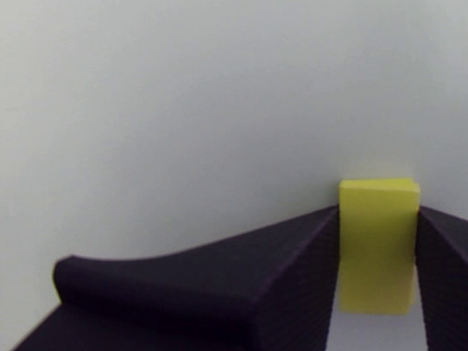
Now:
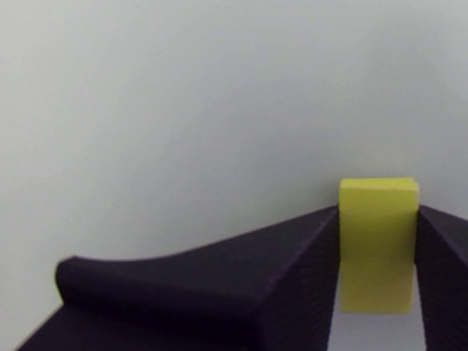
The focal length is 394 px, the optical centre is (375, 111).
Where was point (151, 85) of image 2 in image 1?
[167, 49]
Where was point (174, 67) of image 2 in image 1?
[194, 28]
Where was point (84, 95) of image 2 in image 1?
[88, 67]
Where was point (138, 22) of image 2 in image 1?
out of view
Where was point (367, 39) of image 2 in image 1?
out of view
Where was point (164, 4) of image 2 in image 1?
out of view
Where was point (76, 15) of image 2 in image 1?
out of view
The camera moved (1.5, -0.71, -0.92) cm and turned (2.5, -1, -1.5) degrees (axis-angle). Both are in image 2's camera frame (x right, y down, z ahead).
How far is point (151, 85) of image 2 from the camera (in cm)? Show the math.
In image 1: (167, 49)
Lens distortion: too large to triangulate
Depth ≈ 12.1 cm
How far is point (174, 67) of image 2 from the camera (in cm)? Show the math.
In image 1: (194, 28)
Lens distortion: too large to triangulate
Depth ≈ 11.9 cm
